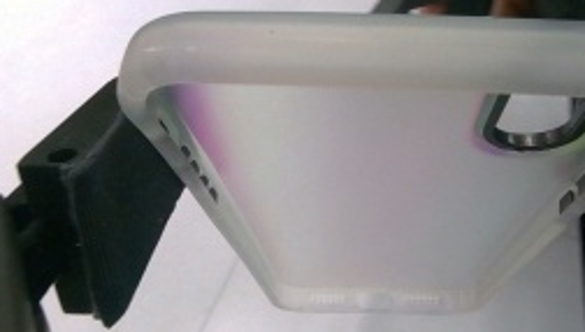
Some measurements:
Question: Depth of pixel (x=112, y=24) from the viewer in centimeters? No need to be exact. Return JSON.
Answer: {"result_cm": 42}

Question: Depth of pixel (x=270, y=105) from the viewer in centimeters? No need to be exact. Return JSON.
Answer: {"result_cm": 8}

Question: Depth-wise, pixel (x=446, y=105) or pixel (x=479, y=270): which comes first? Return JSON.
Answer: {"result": "pixel (x=446, y=105)"}

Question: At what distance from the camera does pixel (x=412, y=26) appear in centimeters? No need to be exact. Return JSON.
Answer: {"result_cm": 6}

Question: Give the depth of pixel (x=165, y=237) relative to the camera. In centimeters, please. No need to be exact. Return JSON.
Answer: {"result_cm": 29}

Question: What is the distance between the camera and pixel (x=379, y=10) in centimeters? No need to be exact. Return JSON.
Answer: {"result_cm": 20}

